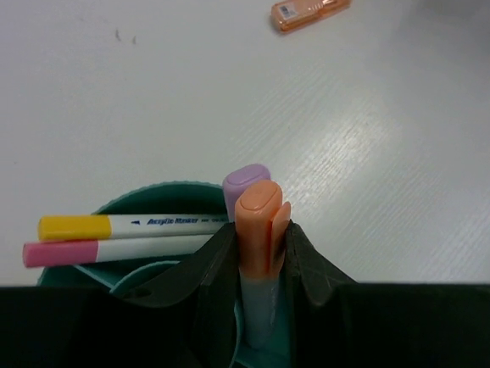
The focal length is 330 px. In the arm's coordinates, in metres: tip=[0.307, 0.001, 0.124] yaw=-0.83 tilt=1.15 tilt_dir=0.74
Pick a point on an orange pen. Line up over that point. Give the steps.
Orange pen: pixel (300, 11)
Where the gripper would land: (259, 233)
Error right in the image ≈ 0.033 m
Error up in the image ≈ 0.226 m
Image right, in the arm's axes = (cos(yaw), sin(yaw)) = (cos(-0.83), sin(-0.83)) = (0.675, -0.738)
Image up, in the arm's axes = (-sin(yaw), cos(yaw)) = (0.738, 0.675)
Move = error right * image right + error up * image up = 0.033 * (0.675, -0.738) + 0.226 * (0.738, 0.675) = (0.189, 0.128) m
Target = tip + move = (0.307, 0.001) + (0.189, 0.128) = (0.496, 0.129) m
Length of the move = sqrt(0.189^2 + 0.128^2) = 0.228 m
Lined up before the move (within 0.02 m)? 0.228 >= 0.02, so no
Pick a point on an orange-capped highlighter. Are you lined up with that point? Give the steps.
Orange-capped highlighter: pixel (263, 217)
Where the gripper would land: (259, 233)
Error right in the image ≈ 0.003 m
Error up in the image ≈ 0.002 m
Image right, in the arm's axes = (cos(yaw), sin(yaw)) = (cos(-0.83), sin(-0.83)) = (0.675, -0.738)
Image up, in the arm's axes = (-sin(yaw), cos(yaw)) = (0.738, 0.675)
Move = error right * image right + error up * image up = 0.003 * (0.675, -0.738) + 0.002 * (0.738, 0.675) = (0.004, -0.001) m
Target = tip + move = (0.307, 0.001) + (0.004, -0.001) = (0.311, 0.000) m
Length of the move = sqrt(0.004^2 + (-0.001)^2) = 0.004 m
Lined up (within 0.02 m)? 0.004 < 0.02, so yes
